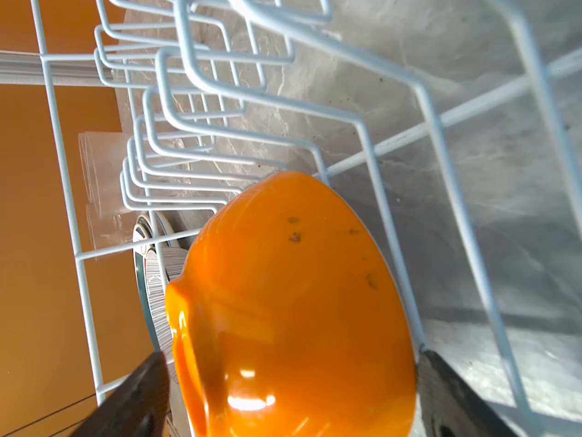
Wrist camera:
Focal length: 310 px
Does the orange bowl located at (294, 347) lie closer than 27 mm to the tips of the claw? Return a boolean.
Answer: true
